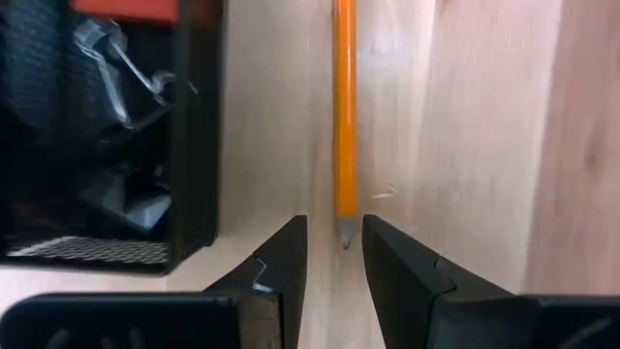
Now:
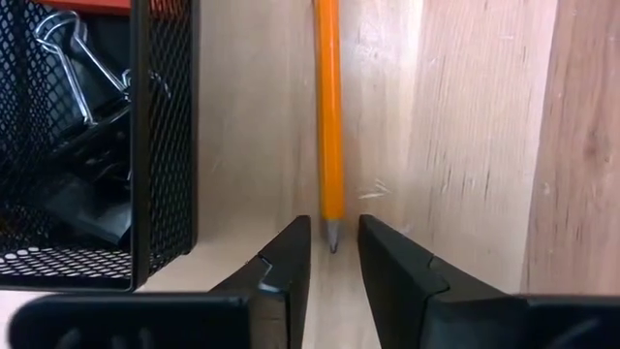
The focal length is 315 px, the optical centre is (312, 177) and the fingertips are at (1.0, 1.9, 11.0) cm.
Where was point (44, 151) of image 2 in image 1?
[81, 149]
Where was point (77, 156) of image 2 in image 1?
[114, 153]
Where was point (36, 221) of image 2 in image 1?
[74, 213]
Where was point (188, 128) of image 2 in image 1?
[214, 129]
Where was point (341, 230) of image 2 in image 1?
[352, 228]
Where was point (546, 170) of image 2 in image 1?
[549, 175]
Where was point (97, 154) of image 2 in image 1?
[131, 152]
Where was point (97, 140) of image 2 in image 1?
[131, 138]
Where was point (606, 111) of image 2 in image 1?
[606, 122]
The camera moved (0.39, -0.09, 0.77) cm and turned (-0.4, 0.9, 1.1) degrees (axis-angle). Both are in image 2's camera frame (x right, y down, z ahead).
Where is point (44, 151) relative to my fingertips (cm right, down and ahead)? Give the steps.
Same point in image 1: (81, 149)
Lens distortion: small
Corrected for the turn = (81, 149) rotated by (0.4, -0.9, -1.1) degrees = (73, 151)
Disparity in x = 73 - 44 = 29 px
Pixels from centre = 73 - 312 = -239 px
Depth = (focal length * move right - pixels from centre * move ahead) / disparity = (315 * 0.39 - (-239) * 0.77) / 29 = (122.85 - (-184.03)) / 29 = 306.88 / 29 = 10.6 cm
Right of the camera ~ -9.2 cm
Down from the camera ~ -0.9 cm
From the fingertips = (right, down, depth) - fingertips = (-9.2, -0.9, 10.6) - (1.0, 1.9, 11.0) = (-10.2, -2.8, -0.4) cm
If I closed now, would that point be between the fingertips? no
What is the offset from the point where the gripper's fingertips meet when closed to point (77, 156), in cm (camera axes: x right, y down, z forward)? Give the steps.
Same point in image 1: (114, 153)
Lens distortion: small
Corrected for the turn = (114, 153) rotated by (0.4, -0.9, -1.1) degrees = (106, 154)
Disparity in x = 106 - 77 = 29 px
Pixels from centre = 106 - 312 = -206 px
Depth = (focal length * move right - pixels from centre * move ahead) / disparity = (315 * 0.39 - (-206) * 0.77) / 29 = (122.85 - (-158.62)) / 29 = 281.47 / 29 = 9.7 cm
Right of the camera = (x - centre x) * depth / focal length = (77 - 312) * 9.7 / 315 = -7.2 cm
Down from the camera = (y - centre y) * depth / focal length = (156 - 177) * 9.7 / 315 = -0.6 cm
From the fingertips = (right, down, depth) - fingertips = (-7.2, -0.6, 9.7) - (1.0, 1.9, 11.0) = (-8.2, -2.5, -1.3) cm
If I closed now, would that point be between the fingertips? no
